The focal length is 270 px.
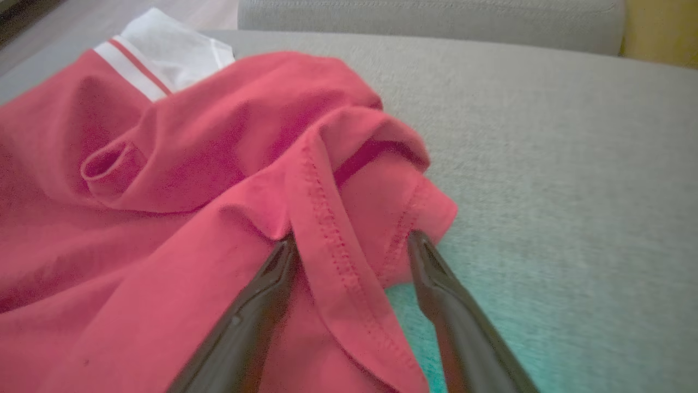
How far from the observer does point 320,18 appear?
36.9 cm

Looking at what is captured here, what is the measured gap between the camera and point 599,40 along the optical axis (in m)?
0.306

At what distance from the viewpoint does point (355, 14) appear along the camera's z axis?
35.6 cm

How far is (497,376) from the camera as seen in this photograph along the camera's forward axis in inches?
2.21

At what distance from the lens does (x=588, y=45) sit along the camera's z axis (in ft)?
1.015

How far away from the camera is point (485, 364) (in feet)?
0.192

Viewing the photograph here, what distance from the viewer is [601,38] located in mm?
305
